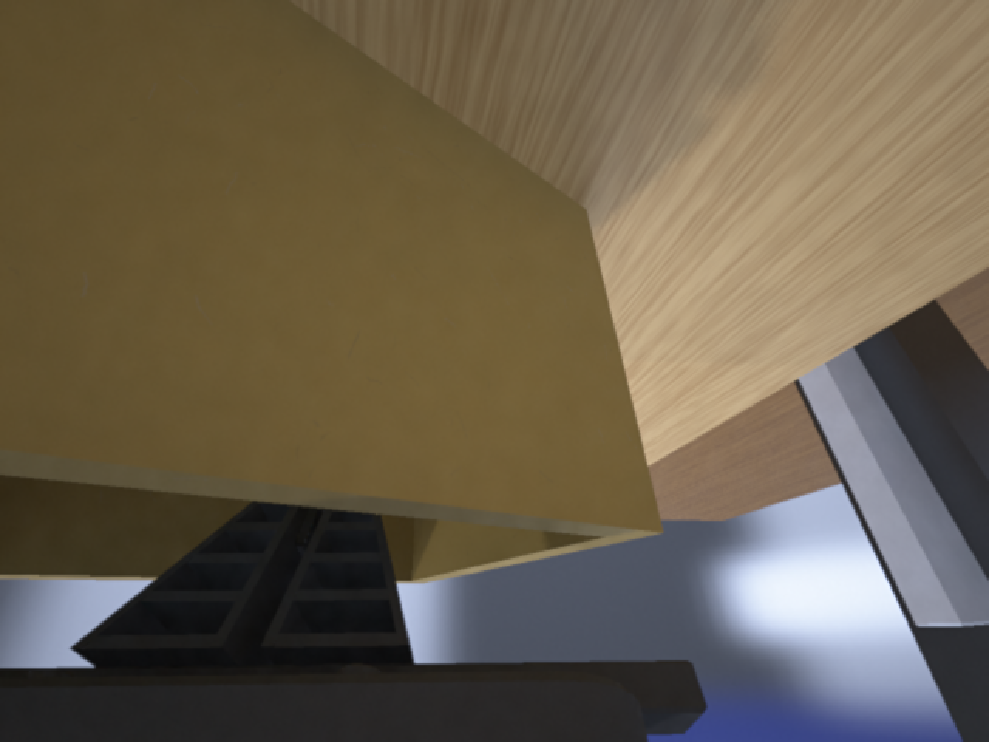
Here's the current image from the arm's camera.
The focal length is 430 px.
What depth would a depth sensor at the camera report for the bin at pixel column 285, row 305? Answer in a sentence.
Answer:
In camera coordinates, the bin has a depth of 5 centimetres.
aim check on the spot at pixel column 312, row 105, tolerance 2.6 centimetres
Answer yes or no.
Answer:
No.
How far the fingers are from the spot at pixel column 764, row 108? Answer in a sentence.
Answer:
The spot at pixel column 764, row 108 is located 13 centimetres from the end effector's fingertips.
How far must I push the gripper forward so the fingertips line up with the spot at pixel column 530, row 5? Answer in a sentence.
Answer:
In the pointing direction, the distance still to close between the jaws and the spot at pixel column 530, row 5 is 4 centimetres.
